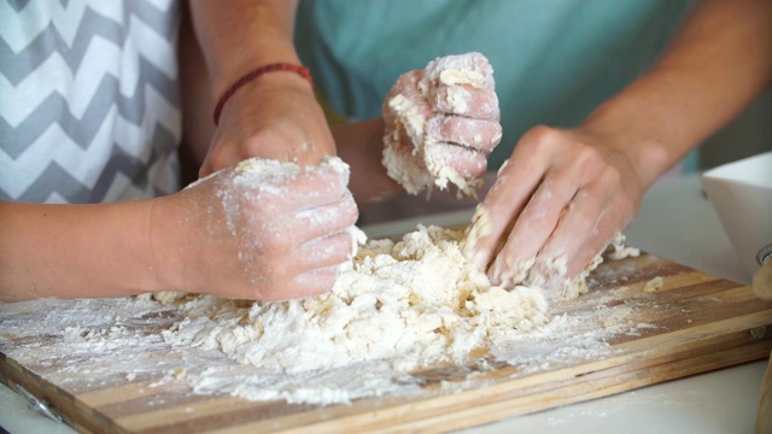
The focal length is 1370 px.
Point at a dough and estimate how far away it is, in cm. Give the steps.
Position in the image: (370, 312)
Edges: (168, 338), (541, 291)
Apparent size = sqrt((541 - 168)**2 + (338 - 291)**2) = 376 px
Actual size ~ 16.3 cm
Distance from the camera = focal length * actual size / apparent size = 1370 * 16.3 / 376 = 59.4 cm
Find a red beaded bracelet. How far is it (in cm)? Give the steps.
Position in the image: (256, 75)
Edges: (215, 106), (306, 68)
Apparent size = sqrt((306 - 215)**2 + (106 - 68)**2) = 99 px
Actual size ~ 5.2 cm
Distance from the camera = focal length * actual size / apparent size = 1370 * 5.2 / 99 = 72.0 cm
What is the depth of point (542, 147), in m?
0.637
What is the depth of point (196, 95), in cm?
86.0
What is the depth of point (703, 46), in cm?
73.3
